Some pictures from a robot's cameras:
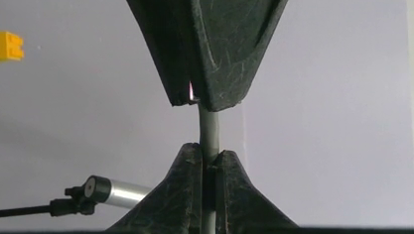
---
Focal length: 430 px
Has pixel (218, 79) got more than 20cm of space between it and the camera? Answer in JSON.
{"value": false}

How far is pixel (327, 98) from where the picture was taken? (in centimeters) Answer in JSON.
{"value_cm": 82.0}

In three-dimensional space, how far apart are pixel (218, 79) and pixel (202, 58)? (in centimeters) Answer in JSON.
{"value_cm": 0.8}

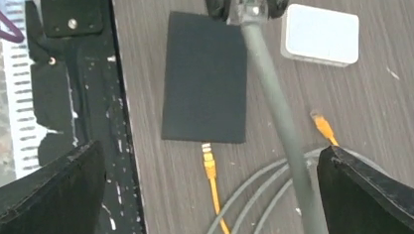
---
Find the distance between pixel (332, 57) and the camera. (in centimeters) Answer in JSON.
{"value_cm": 56.3}

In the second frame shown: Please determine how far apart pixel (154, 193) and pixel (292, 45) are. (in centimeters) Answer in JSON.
{"value_cm": 25.5}

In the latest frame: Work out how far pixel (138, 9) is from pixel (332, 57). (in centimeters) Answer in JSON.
{"value_cm": 26.2}

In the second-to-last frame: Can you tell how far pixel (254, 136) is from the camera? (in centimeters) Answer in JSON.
{"value_cm": 80.3}

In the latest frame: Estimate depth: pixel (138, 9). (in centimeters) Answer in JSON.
{"value_cm": 54.7}

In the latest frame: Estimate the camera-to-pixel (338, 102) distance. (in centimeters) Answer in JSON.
{"value_cm": 57.8}

